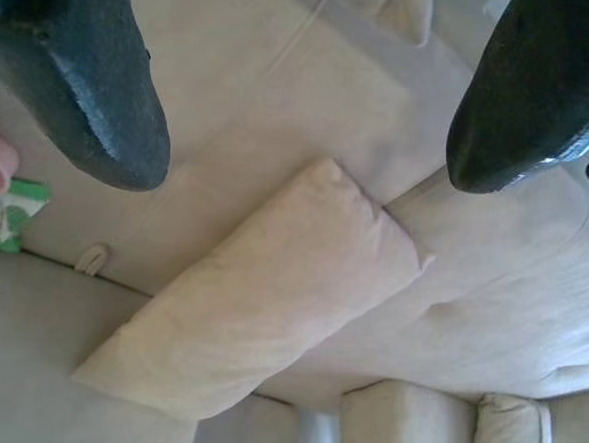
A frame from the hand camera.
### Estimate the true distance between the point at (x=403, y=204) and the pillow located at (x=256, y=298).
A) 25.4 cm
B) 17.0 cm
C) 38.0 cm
A

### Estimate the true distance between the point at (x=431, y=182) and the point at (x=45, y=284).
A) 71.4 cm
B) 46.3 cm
A

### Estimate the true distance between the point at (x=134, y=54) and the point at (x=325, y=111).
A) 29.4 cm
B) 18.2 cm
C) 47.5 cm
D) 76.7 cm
C

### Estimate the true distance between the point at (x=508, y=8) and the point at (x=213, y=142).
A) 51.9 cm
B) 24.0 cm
A

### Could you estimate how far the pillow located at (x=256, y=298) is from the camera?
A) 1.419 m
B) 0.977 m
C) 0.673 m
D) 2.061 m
C

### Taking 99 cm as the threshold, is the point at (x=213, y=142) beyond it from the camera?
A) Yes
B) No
B

